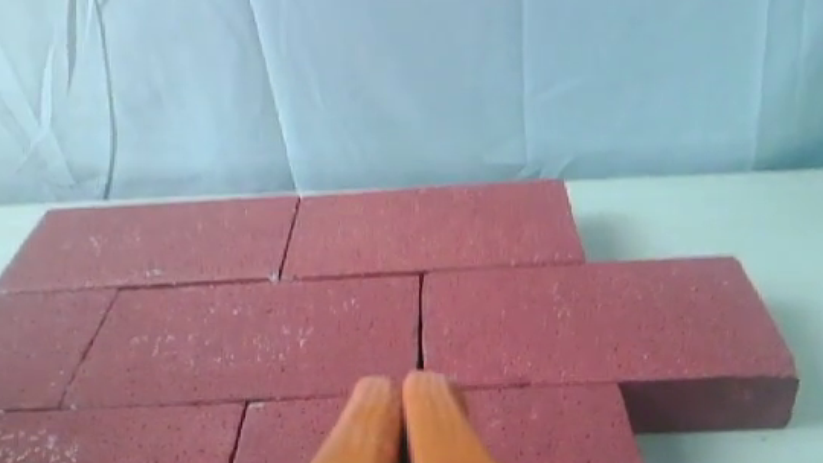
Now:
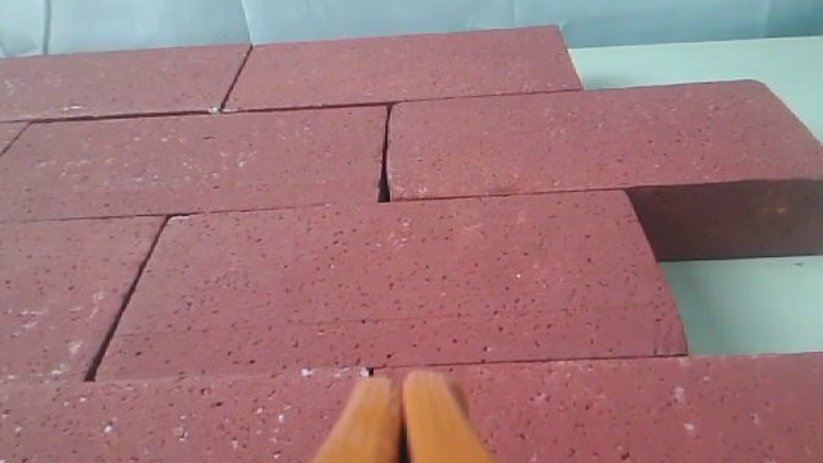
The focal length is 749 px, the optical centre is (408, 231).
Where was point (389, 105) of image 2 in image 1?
[421, 276]
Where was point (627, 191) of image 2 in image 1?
[620, 385]
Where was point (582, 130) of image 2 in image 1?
[584, 312]
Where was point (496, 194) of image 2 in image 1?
[513, 385]
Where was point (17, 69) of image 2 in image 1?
[99, 223]
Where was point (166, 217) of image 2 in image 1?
[245, 403]
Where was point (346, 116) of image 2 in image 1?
[385, 288]
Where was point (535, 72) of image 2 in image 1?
[545, 239]
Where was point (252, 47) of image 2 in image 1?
[299, 201]
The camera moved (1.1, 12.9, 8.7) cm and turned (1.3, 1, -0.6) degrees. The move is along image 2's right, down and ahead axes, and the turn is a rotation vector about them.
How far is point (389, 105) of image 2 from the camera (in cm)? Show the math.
In image 1: (421, 276)
Lens distortion: small
Corrected for the turn = (421, 276) rotated by (-1.3, -1, 0.6) degrees = (407, 293)
Disparity in y = 293 − 105 = 188 px
Pixels from centre = 293 − 231 = 62 px
Depth = (focal length × move down − pixels from centre × move ahead) / disparity = (749 × 12.9 − 62 × 8.7) / 188 = (9662.1 − 539.4) / 188 = 9122.7 / 188 = 48.5 cm
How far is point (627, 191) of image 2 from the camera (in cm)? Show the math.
In image 1: (620, 385)
Lens distortion: small
Corrected for the turn = (620, 385) rotated by (-1.3, -1, 0.6) degrees = (605, 404)
Disparity in y = 404 − 191 = 213 px
Pixels from centre = 404 − 231 = 173 px
Depth = (focal length × move down − pixels from centre × move ahead) / disparity = (749 × 12.9 − 173 × 8.7) / 213 = (9662.1 − 1505.1) / 213 = 8157 / 213 = 38.3 cm
